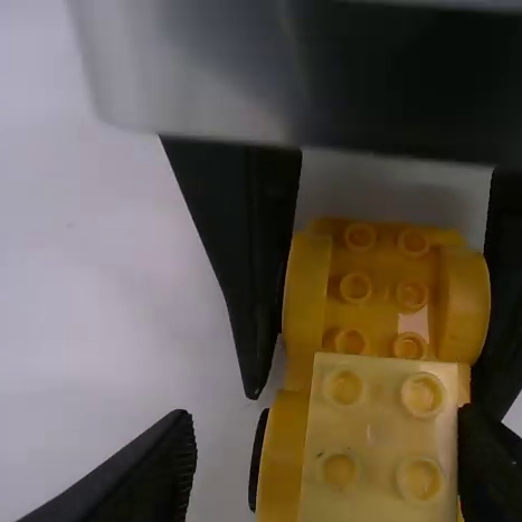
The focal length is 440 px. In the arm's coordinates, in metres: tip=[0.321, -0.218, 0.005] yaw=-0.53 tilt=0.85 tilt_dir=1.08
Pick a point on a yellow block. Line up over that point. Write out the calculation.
Yellow block: at (381, 435)
Where the gripper would land: (324, 430)
Gap right in the image ≈ 0.012 m
Gap up in the image ≈ -0.001 m
Image right, in the arm's axes = (cos(yaw), sin(yaw)) = (cos(-0.53), sin(-0.53)) = (0.863, -0.506)
Image up, in the arm's axes = (-sin(yaw), cos(yaw)) = (0.506, 0.863)
Move = gap right · image right + gap up · image up = 0.012 · (0.863, -0.506) + (-0.001) · (0.506, 0.863) = (0.010, -0.007) m
New position = tip + move = (0.321, -0.218) + (0.010, -0.007) = (0.331, -0.225) m
Distance to move = √(0.010² + (-0.007)²) = 0.012 m
Already lined up (within 0.02 m)? 0.012 < 0.02, so yes
